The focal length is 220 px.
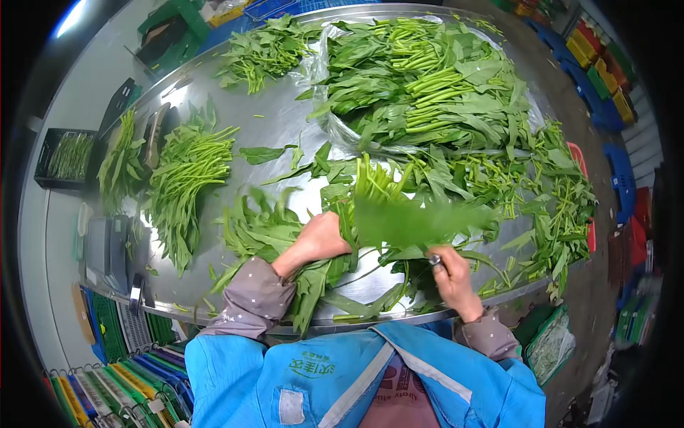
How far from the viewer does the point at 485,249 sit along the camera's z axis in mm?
423

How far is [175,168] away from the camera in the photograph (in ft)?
1.62

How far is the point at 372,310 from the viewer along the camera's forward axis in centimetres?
43.8

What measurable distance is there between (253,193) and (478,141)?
20.71 inches

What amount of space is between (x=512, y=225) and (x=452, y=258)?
316 millimetres

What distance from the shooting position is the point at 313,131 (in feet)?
1.75

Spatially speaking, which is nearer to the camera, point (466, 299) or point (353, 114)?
point (466, 299)

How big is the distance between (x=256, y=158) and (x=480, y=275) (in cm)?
63.3

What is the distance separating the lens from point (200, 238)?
537 mm

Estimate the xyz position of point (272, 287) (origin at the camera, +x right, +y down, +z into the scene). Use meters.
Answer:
(-0.088, 0.095, 0.286)

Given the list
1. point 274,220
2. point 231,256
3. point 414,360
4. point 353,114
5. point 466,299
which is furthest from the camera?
point 231,256

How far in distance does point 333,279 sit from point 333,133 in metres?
0.31

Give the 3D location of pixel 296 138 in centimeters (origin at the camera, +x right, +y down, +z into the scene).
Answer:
(-10.1, -20.9, 53.5)

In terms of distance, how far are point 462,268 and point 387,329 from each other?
0.15m

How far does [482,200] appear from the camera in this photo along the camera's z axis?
15.63 inches

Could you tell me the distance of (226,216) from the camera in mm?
481

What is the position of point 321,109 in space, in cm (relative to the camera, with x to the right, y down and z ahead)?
(-3.0, -23.7, 43.2)

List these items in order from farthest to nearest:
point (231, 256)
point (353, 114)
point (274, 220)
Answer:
point (231, 256)
point (274, 220)
point (353, 114)

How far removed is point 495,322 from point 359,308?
283 mm

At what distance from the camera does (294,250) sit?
317 mm

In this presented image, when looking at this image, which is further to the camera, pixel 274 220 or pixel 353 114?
pixel 274 220

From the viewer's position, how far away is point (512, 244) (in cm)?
41.2

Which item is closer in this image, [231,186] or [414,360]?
[414,360]
